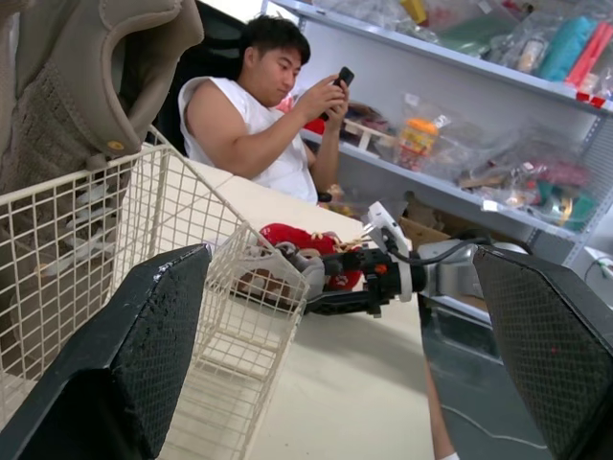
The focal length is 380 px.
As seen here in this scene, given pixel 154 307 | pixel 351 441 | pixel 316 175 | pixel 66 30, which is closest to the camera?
pixel 154 307

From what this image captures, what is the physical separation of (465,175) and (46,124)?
1.548 meters

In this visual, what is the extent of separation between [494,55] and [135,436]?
1630 mm

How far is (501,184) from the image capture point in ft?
4.883

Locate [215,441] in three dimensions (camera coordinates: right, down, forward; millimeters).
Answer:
(-69, 159, 280)

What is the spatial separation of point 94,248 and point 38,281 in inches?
1.71

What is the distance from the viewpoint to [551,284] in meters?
0.071

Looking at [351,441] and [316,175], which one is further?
[316,175]

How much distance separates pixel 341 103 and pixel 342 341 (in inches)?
30.15

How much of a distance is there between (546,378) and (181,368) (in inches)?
2.88

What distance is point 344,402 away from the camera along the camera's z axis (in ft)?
1.160

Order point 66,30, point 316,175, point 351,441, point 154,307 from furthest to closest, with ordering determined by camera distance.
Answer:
point 316,175, point 351,441, point 66,30, point 154,307

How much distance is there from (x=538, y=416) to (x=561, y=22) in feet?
5.395

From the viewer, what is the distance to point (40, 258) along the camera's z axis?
205 mm

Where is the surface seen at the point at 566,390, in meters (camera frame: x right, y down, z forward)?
(0.046, 0.028, 0.065)

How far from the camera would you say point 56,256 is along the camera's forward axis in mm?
210

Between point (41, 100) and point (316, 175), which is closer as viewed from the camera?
point (41, 100)

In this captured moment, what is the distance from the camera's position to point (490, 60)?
1.370m

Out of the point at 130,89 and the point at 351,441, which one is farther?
the point at 351,441

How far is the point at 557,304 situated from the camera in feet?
0.224

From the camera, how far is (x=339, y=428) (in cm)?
32.6

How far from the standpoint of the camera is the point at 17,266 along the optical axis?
0.640 feet

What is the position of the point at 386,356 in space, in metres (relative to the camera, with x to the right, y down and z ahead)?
(0.089, 0.145, 0.428)
